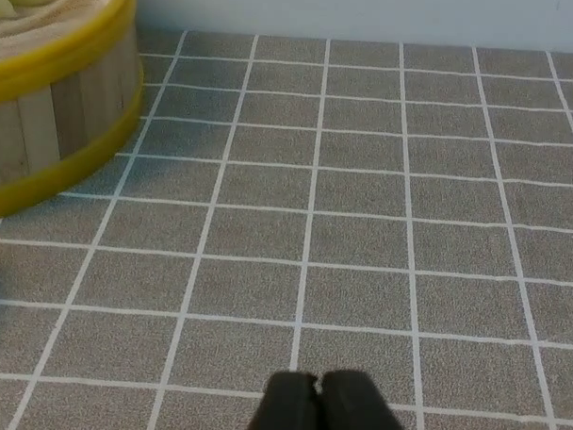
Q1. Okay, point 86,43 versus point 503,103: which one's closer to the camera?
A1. point 86,43

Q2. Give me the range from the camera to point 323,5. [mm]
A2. approx. 532 millimeters

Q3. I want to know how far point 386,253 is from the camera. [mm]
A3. approx. 367 millimeters

